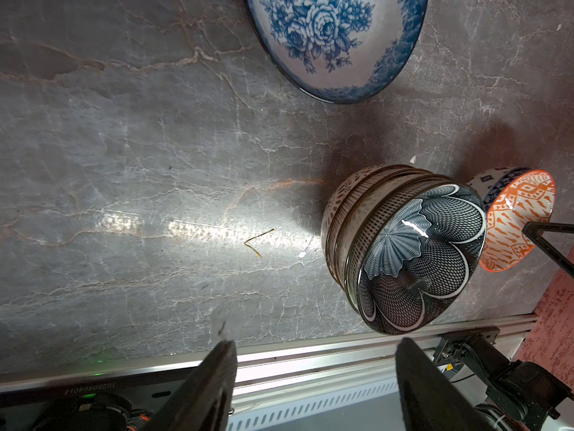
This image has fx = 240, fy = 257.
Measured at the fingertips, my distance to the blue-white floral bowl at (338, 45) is 0.192 meters.
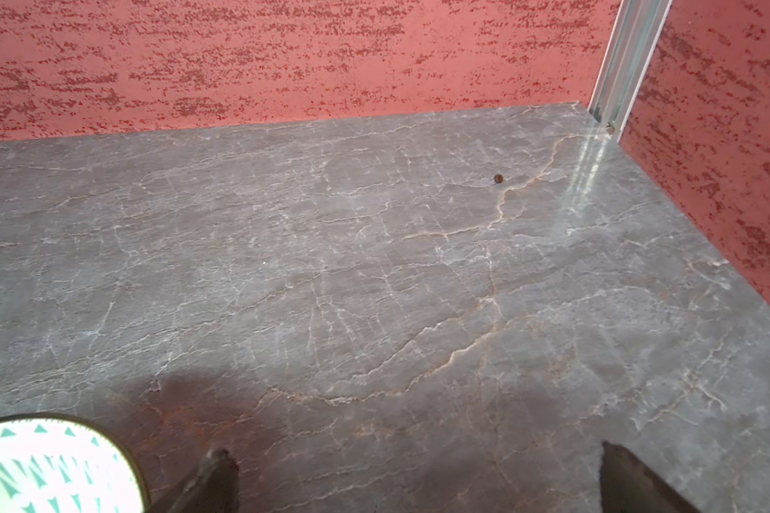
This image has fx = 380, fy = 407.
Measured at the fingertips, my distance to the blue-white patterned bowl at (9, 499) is 0.157 meters.
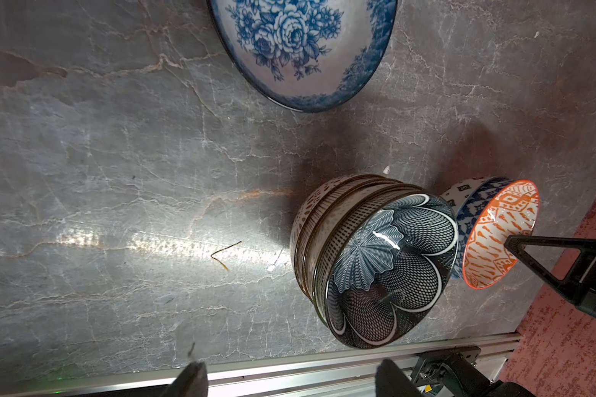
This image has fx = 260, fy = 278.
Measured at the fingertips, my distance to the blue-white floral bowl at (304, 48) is 0.199 meters.
